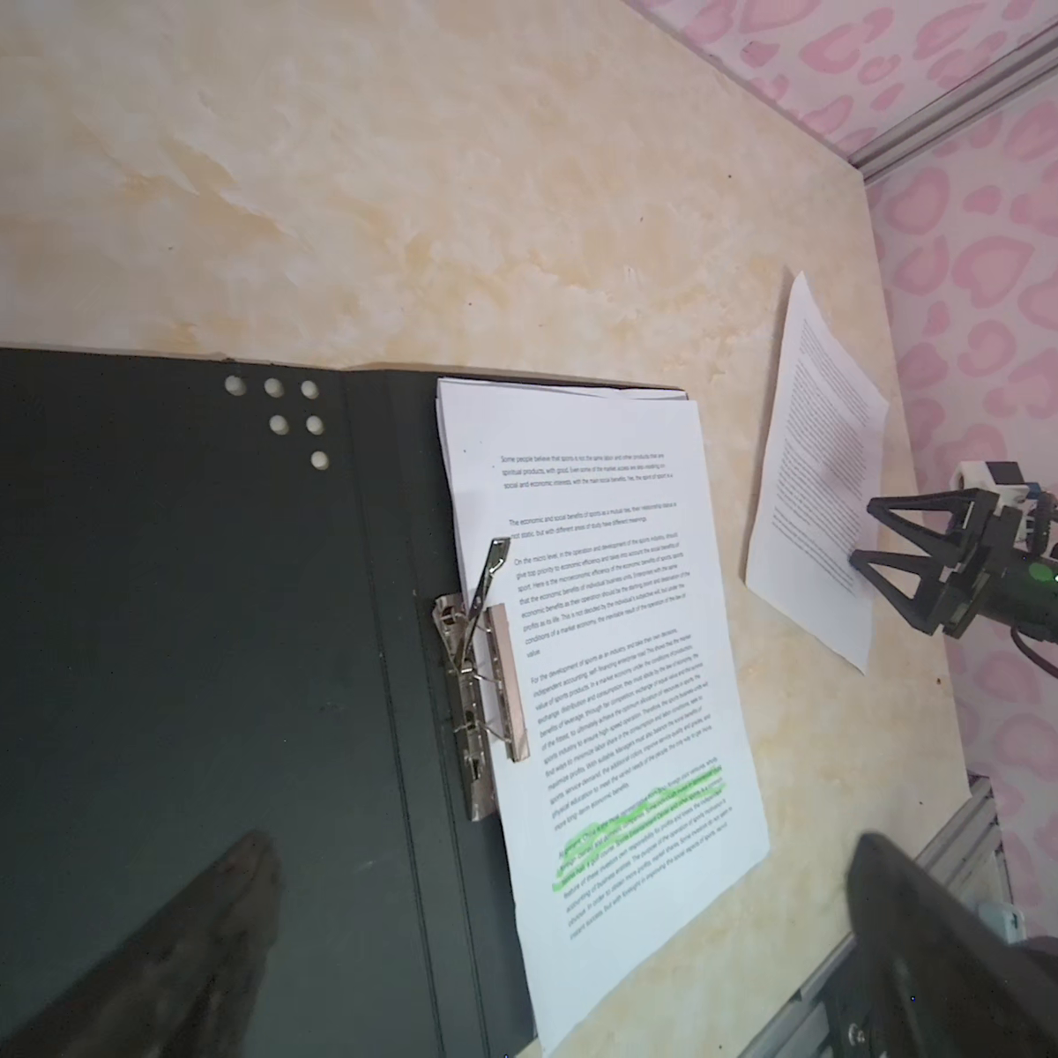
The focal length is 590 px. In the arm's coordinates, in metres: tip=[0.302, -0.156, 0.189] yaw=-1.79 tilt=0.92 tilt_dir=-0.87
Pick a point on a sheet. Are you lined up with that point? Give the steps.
Sheet: at (636, 828)
Where the gripper would land if lowered vertically: (260, 754)
Error right in the image ≈ 0.208 m
Error up in the image ≈ -0.055 m
Image right, in the arm's axes = (cos(yaw), sin(yaw)) = (cos(-1.79), sin(-1.79)) = (-0.217, -0.976)
Image up, in the arm's axes = (-sin(yaw), cos(yaw)) = (0.976, -0.217)
Move = error right * image right + error up * image up = 0.208 * (-0.217, -0.976) + (-0.055) * (0.976, -0.217) = (-0.099, -0.191) m
Target = tip + move = (0.302, -0.156) + (-0.099, -0.191) = (0.203, -0.347) m
Length of the move = sqrt((-0.099)^2 + (-0.191)^2) = 0.215 m
Lined up (within 0.02 m)? 0.215 >= 0.02, so no
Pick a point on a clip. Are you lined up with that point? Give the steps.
Clip: at (471, 626)
Where the gripper would land if lowered vertically: (260, 754)
Error right in the image ≈ 0.080 m
Error up in the image ≈ 0.049 m
Image right, in the arm's axes = (cos(yaw), sin(yaw)) = (cos(-1.79), sin(-1.79)) = (-0.217, -0.976)
Image up, in the arm's axes = (-sin(yaw), cos(yaw)) = (0.976, -0.217)
Move = error right * image right + error up * image up = 0.080 * (-0.217, -0.976) + 0.049 * (0.976, -0.217) = (0.030, -0.089) m
Target = tip + move = (0.302, -0.156) + (0.030, -0.089) = (0.332, -0.245) m
Length of the move = sqrt(0.030^2 + (-0.089)^2) = 0.094 m
Lined up (within 0.02 m)? 0.094 >= 0.02, so no
